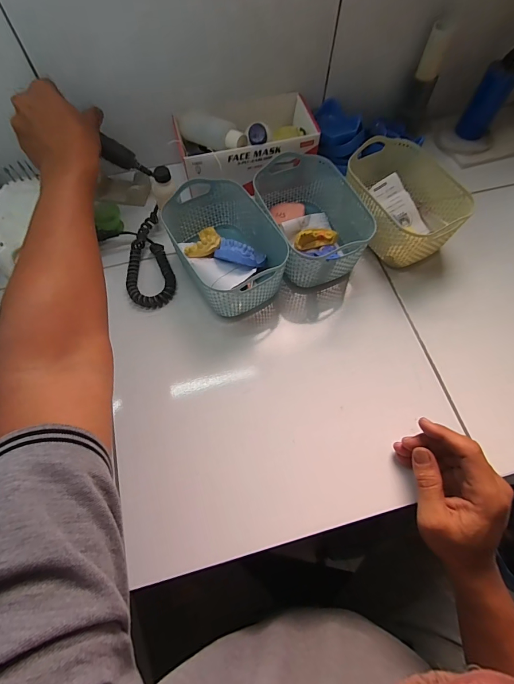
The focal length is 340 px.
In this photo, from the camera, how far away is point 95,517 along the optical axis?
0.657 feet

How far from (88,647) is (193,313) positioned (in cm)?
35.3

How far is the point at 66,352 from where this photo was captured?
0.848 feet

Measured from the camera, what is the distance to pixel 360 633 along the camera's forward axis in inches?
15.50

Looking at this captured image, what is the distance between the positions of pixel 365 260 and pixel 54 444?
451 mm

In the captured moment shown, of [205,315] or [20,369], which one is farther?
[205,315]

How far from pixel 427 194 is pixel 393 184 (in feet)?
0.170

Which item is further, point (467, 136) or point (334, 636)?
point (467, 136)

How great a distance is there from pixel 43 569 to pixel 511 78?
0.823 metres

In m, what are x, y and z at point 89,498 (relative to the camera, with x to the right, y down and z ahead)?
(-0.100, 0.093, 0.200)

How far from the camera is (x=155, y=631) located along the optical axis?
1.733 feet

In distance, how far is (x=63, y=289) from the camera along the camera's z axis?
277 millimetres

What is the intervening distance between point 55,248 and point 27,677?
0.919 ft

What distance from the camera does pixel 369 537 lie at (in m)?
0.637

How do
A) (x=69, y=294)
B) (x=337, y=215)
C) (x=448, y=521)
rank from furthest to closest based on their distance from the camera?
(x=337, y=215)
(x=448, y=521)
(x=69, y=294)

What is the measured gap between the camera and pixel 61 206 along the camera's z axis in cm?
32.0

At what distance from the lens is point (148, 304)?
0.456 m

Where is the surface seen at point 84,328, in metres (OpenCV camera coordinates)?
(-0.144, -0.011, 0.278)

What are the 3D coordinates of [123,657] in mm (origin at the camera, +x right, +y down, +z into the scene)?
(-78, 185, 197)

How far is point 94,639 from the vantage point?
0.545ft

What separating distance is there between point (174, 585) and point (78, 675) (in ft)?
1.512

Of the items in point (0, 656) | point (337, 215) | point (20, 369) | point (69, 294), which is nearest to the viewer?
point (0, 656)

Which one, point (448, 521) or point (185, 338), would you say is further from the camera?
point (185, 338)
